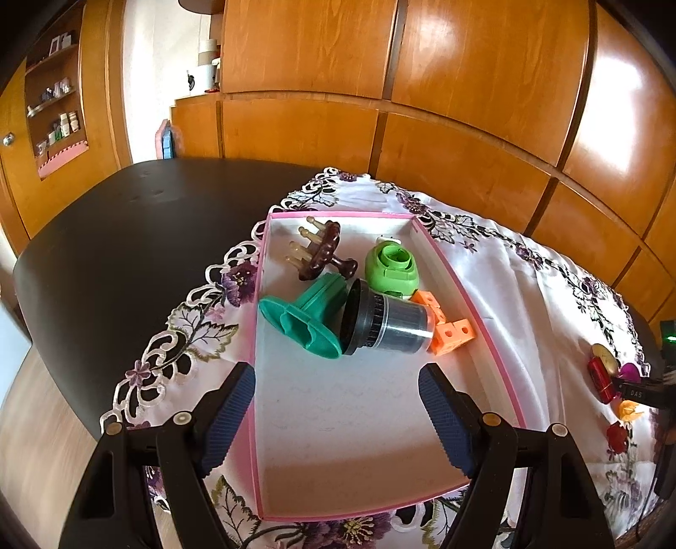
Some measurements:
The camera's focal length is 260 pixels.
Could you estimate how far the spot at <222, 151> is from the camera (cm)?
56.0

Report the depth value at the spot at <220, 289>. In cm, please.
24.9

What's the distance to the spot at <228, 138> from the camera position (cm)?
52.3

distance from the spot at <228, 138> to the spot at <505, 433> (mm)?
713

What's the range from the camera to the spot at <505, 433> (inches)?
2.4

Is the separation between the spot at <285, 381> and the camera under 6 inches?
No

